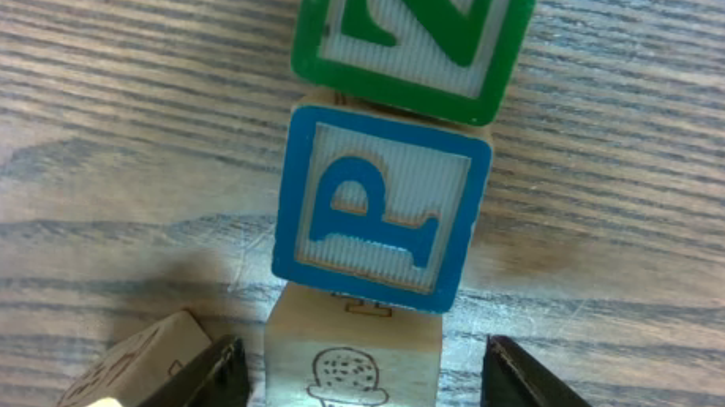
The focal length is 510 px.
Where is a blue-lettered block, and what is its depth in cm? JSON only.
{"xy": [386, 171], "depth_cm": 7.5}
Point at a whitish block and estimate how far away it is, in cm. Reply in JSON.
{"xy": [351, 346], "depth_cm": 8.8}
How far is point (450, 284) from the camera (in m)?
0.079
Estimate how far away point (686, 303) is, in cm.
10.6
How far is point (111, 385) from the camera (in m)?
0.102
